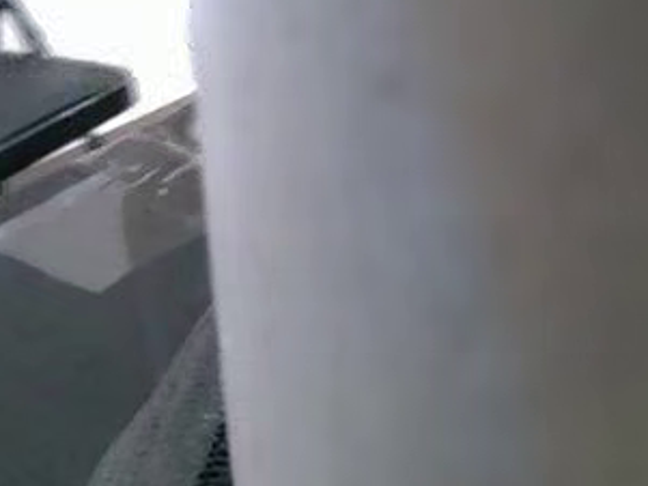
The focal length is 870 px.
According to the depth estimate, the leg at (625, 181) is 0.045 m from the camera.
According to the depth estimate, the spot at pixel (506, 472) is 0.056 m from the camera.
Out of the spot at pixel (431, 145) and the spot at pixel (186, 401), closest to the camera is the spot at pixel (431, 145).
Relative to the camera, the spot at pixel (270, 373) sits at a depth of 0.059 m.
